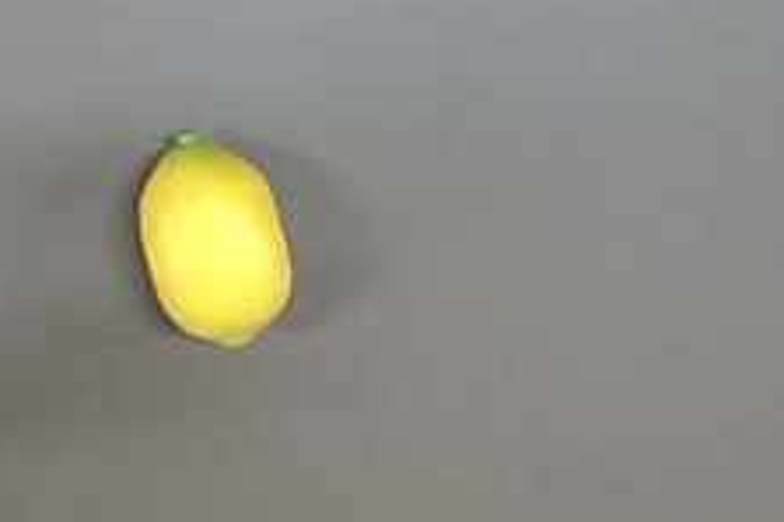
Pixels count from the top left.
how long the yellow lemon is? 89 mm
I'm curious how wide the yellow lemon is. 55 mm
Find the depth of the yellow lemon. 549 mm
